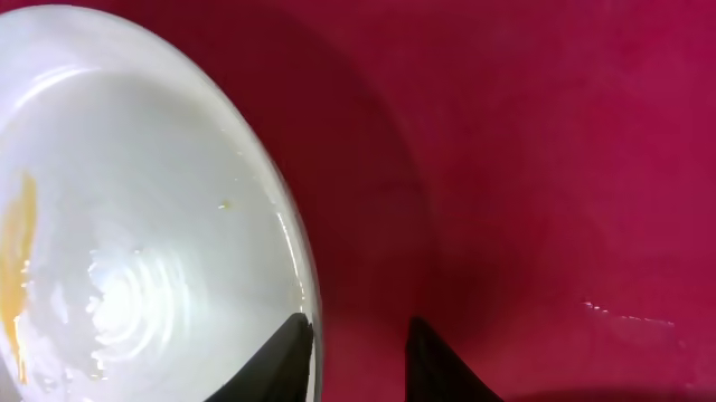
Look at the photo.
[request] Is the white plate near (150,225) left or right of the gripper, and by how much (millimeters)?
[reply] left 63
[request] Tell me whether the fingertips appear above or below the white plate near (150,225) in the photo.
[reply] below
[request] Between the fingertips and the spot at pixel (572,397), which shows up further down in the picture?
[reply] the spot at pixel (572,397)
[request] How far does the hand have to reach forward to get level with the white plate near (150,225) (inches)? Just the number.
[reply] 1.0
